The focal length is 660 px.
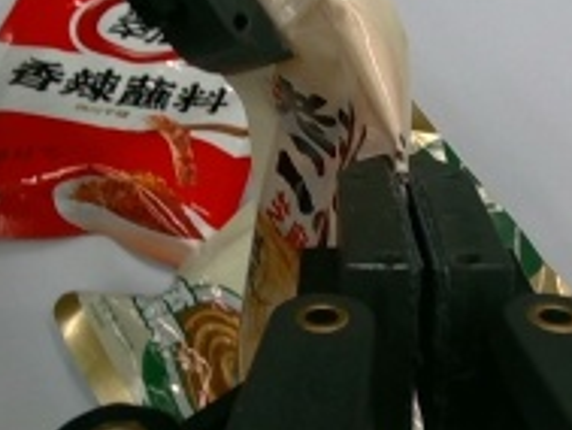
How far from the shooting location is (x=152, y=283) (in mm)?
287

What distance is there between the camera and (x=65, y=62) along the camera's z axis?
0.351 meters

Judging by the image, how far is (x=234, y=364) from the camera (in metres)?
0.242

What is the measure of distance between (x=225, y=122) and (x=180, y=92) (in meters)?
0.036

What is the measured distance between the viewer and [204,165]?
0.298 metres

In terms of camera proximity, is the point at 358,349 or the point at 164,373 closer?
the point at 358,349

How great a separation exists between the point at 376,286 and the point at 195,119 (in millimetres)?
255

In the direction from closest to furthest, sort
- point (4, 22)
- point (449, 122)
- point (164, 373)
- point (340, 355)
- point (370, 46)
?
point (340, 355)
point (370, 46)
point (164, 373)
point (449, 122)
point (4, 22)

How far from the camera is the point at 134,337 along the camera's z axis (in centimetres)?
24.6

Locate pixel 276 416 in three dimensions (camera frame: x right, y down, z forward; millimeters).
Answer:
(-1, 17, 56)

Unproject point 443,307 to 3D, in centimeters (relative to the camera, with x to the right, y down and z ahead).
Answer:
(1.8, 1.0, 7.3)

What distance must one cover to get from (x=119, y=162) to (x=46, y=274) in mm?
56

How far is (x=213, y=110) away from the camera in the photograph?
0.325m

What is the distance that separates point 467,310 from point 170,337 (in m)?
0.184

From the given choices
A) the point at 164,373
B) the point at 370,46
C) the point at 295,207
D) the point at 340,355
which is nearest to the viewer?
the point at 340,355

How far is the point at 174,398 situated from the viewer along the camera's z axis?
239mm

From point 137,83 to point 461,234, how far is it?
0.946 feet

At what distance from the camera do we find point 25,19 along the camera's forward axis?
0.369 meters

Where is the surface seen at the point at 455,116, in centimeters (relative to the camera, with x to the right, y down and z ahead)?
(9.1, -5.3, 34.4)

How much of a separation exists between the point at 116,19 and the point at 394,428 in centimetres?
33.6

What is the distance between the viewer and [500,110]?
34.7 centimetres

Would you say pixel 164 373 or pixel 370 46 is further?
pixel 164 373

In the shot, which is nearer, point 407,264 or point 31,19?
point 407,264
